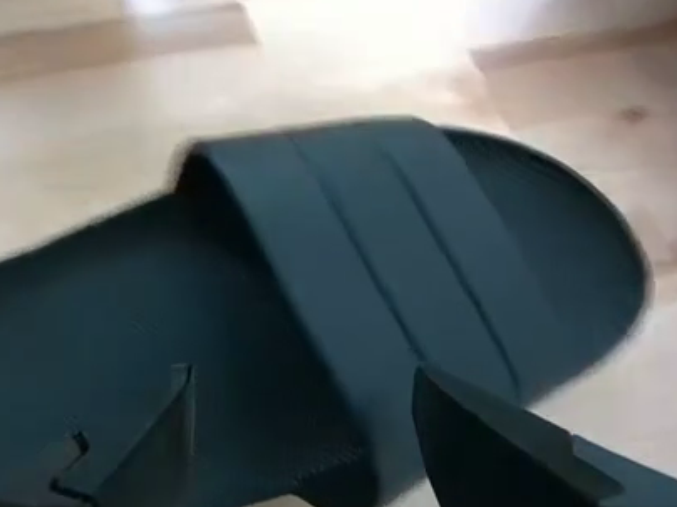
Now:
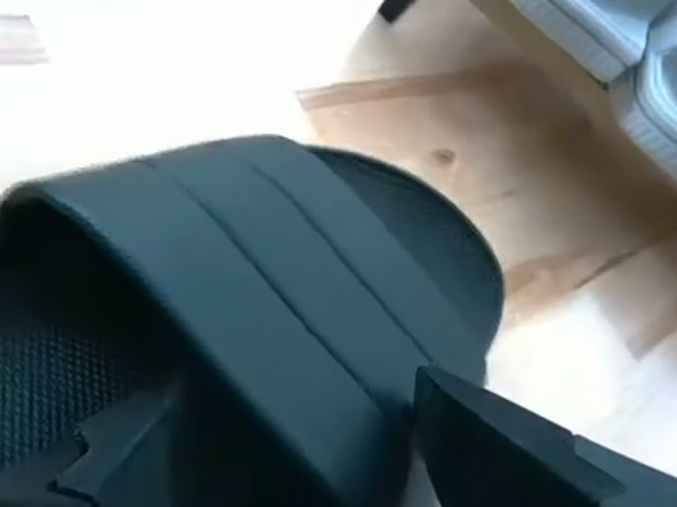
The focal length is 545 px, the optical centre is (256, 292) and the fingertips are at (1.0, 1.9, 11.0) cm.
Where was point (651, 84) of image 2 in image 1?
out of view
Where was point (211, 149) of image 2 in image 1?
[348, 130]
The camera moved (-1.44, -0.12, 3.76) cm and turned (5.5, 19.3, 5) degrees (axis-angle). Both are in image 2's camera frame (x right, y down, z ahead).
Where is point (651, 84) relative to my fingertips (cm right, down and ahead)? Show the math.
Same point in image 1: out of view, so can't triangulate
Estimated depth ≈ 22.5 cm
Right of the camera ≈ 16.5 cm
Down from the camera ≈ -8.7 cm
From the fingertips = (right, down, depth) - fingertips = (16.5, -8.7, 22.5) - (1.0, 1.9, 11.0) = (15.5, -10.6, 11.5) cm
Between the fingers? no
